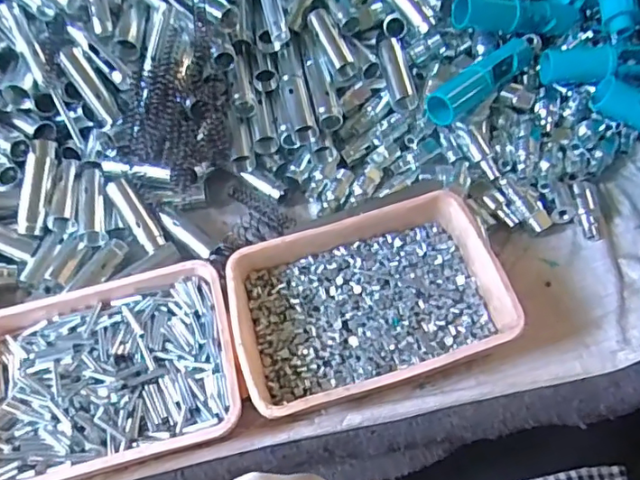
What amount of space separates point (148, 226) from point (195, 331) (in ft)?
0.366

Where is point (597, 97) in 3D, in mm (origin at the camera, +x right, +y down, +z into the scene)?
(260, -133, 506)

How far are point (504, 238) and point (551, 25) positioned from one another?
233mm

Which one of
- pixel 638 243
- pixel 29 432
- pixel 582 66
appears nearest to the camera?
pixel 29 432

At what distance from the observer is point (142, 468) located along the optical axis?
38.7 centimetres

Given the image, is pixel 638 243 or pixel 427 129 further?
pixel 427 129

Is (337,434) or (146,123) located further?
(146,123)

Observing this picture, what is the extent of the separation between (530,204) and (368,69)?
0.636ft

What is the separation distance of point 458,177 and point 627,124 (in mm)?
175

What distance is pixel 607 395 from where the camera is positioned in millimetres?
398

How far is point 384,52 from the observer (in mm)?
512

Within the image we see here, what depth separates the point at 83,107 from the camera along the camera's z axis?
0.501 meters

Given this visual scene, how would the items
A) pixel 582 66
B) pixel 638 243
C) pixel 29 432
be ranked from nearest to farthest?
pixel 29 432
pixel 638 243
pixel 582 66

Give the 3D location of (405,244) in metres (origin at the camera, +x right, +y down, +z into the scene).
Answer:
(0.073, 0.003, 0.462)

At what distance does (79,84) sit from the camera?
1.593 ft

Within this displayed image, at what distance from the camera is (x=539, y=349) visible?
0.420 meters

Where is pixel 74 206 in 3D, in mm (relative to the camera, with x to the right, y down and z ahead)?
(-216, -30, 474)

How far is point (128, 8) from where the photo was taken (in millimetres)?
509

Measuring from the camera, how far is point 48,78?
0.486 metres

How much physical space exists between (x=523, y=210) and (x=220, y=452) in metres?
0.314

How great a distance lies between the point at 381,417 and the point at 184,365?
154 millimetres

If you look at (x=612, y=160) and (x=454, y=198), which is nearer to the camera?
(x=454, y=198)

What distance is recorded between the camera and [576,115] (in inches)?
19.83
